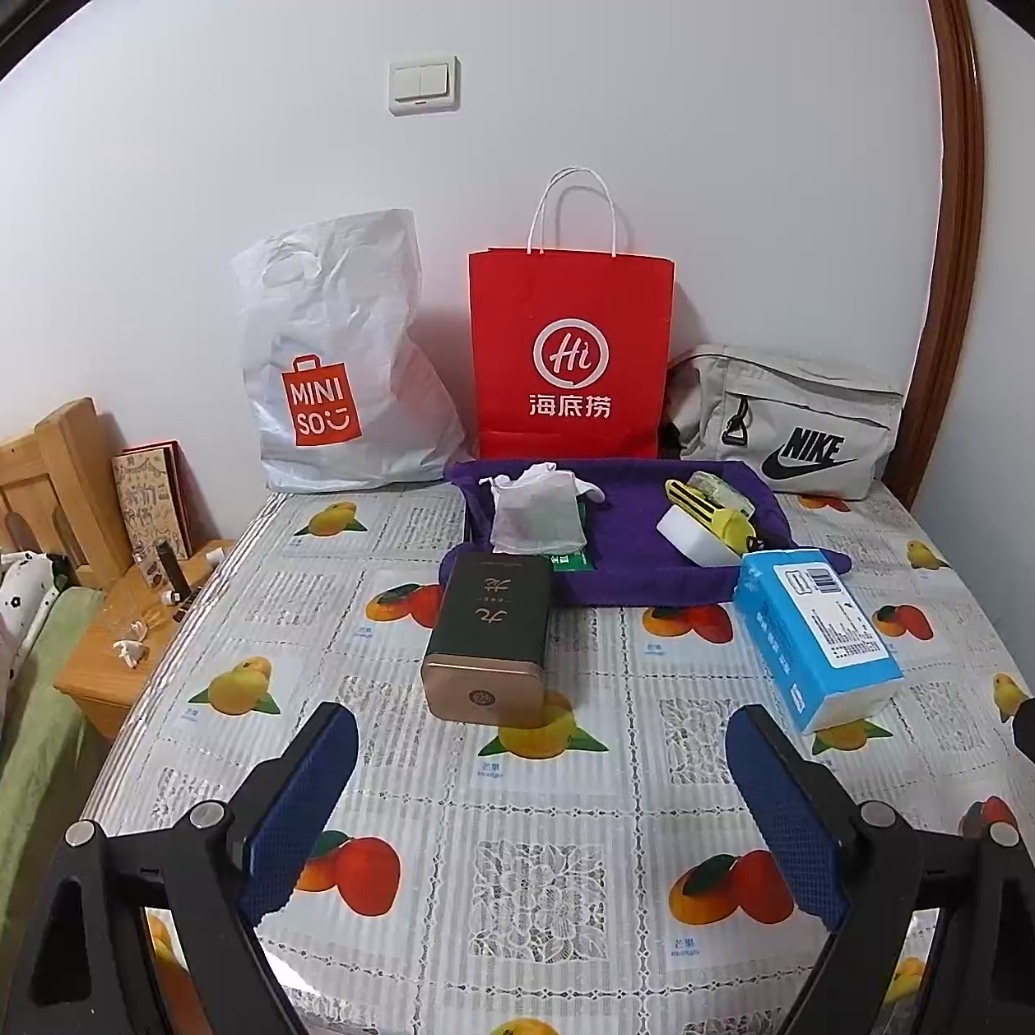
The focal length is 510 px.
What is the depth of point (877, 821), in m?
0.065
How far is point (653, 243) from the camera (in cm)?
55.3
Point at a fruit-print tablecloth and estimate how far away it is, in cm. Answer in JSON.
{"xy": [551, 823], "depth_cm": 29.0}
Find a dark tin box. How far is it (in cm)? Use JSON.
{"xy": [489, 638], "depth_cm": 33.0}
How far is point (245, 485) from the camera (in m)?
0.754
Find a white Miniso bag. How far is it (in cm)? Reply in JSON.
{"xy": [337, 363], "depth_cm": 45.4}
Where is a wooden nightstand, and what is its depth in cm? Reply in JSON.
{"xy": [123, 634], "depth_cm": 59.2}
